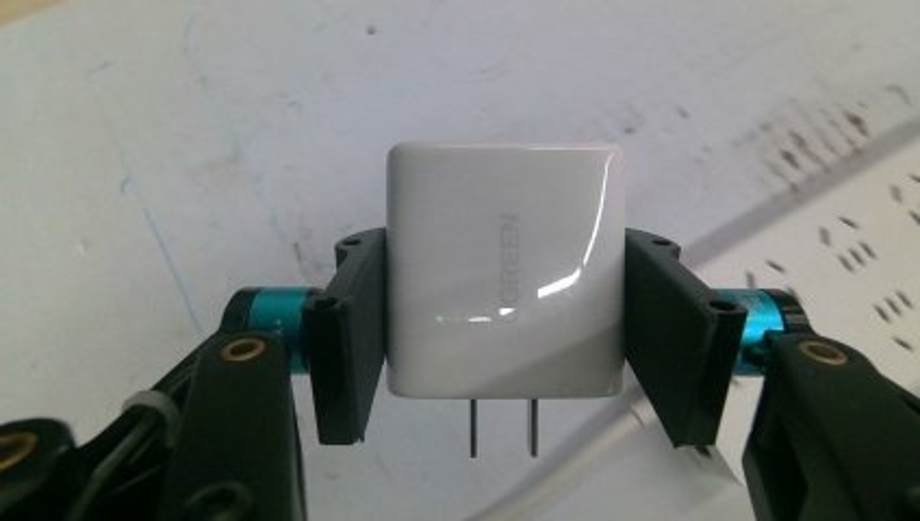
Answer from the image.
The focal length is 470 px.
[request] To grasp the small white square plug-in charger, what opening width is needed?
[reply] 0.048 meters.
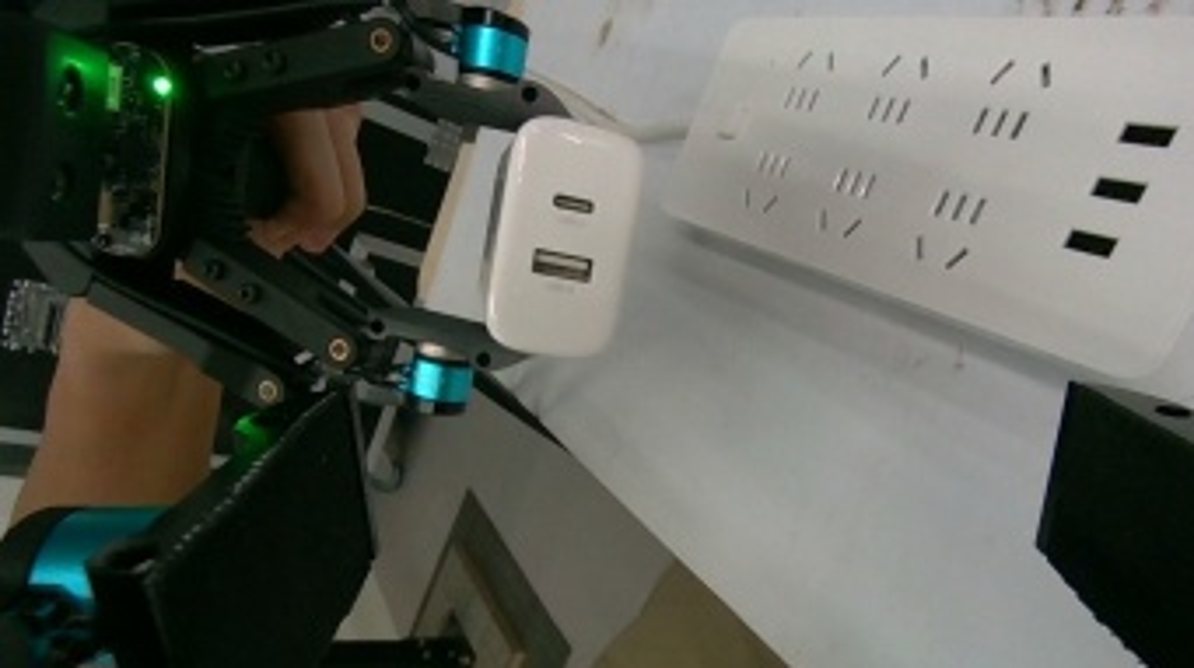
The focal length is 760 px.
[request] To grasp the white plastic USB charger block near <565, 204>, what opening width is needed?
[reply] 0.028 meters.
